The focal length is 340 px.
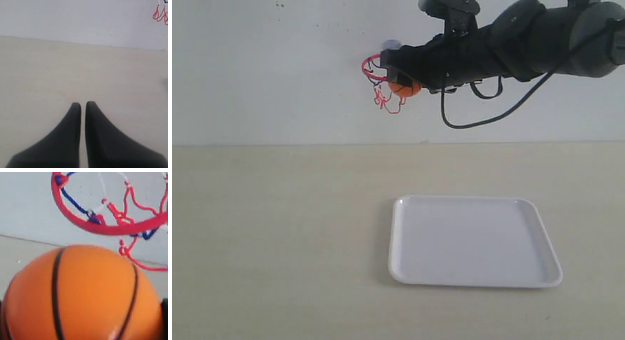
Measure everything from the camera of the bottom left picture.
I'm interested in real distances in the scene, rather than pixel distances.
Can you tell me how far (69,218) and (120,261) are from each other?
102 mm

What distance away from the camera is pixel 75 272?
0.325ft

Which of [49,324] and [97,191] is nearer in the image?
[49,324]

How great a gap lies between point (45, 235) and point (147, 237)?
0.548ft

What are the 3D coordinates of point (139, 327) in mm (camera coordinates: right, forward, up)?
(15, 96, -19)

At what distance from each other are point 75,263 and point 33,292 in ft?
0.049

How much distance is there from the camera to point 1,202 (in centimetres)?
45.9

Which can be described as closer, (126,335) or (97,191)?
(126,335)

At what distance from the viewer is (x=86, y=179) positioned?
13.50 inches

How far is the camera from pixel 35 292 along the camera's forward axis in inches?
3.87

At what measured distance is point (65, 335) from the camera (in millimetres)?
91

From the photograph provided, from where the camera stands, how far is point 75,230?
1.439 feet

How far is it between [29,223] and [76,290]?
392mm

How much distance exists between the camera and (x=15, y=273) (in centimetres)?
50.2

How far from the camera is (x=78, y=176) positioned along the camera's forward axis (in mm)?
344

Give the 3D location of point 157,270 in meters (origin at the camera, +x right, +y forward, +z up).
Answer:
(0.089, 0.415, -0.017)

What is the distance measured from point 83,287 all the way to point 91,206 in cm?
28.8

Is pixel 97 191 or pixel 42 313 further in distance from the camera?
pixel 97 191

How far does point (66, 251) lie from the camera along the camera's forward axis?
109mm

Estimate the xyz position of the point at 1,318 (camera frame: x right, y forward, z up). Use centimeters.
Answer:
(-2.6, 10.8, -1.9)

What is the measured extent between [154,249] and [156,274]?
35mm
